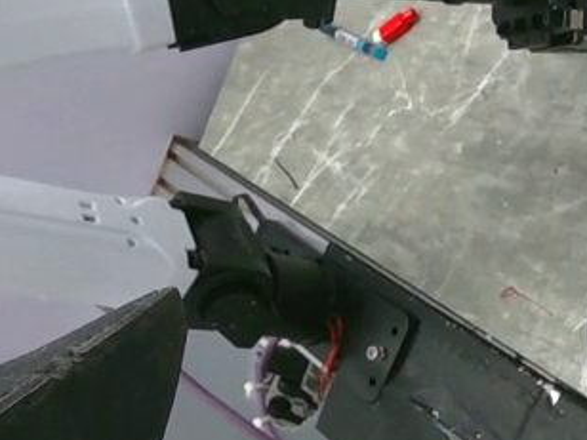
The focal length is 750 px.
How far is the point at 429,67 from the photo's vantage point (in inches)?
22.07

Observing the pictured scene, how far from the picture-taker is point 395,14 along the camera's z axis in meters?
0.596

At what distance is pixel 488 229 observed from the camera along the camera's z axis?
491 millimetres

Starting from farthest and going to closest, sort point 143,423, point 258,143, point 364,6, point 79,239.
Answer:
1. point 258,143
2. point 364,6
3. point 79,239
4. point 143,423

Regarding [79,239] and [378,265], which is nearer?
[79,239]

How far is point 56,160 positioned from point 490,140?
1.458 ft

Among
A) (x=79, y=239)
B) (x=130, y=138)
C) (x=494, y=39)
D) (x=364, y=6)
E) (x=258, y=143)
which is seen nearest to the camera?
(x=79, y=239)

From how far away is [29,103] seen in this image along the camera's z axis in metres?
0.724

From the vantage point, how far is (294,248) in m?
0.626

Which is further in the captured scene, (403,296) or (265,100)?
(265,100)

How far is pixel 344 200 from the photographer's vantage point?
1.985ft

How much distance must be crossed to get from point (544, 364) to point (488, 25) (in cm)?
24.4

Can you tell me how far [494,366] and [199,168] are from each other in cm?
40.4

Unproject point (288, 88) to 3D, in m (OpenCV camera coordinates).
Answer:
(-0.003, -0.120, 0.691)

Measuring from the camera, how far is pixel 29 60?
32.4 centimetres

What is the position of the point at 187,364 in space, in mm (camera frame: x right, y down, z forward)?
(-96, 135, 721)

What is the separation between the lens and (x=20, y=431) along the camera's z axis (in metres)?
0.095

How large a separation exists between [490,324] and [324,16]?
0.237 meters

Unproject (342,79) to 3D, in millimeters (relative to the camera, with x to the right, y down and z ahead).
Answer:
(42, -119, 636)

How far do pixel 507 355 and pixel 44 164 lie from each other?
493mm

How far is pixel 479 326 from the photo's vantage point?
482 millimetres

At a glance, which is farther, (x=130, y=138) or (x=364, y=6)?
(x=130, y=138)

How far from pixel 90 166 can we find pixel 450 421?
0.466m
